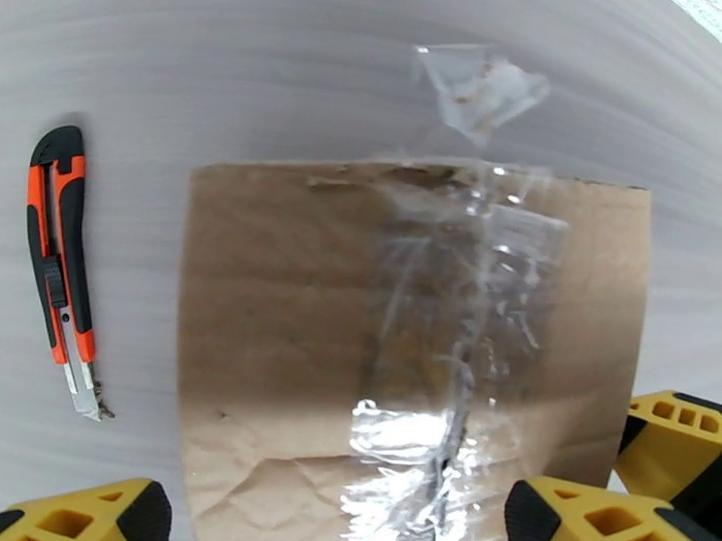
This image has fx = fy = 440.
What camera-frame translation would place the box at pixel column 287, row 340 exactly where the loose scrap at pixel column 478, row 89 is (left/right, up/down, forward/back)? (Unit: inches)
4.4 right, 6.0 up, 6.0 forward
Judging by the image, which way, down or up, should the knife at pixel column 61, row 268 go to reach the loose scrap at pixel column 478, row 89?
up
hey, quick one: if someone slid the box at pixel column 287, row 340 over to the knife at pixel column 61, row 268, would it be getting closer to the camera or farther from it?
farther
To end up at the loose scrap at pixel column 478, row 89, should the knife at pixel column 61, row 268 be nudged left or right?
right
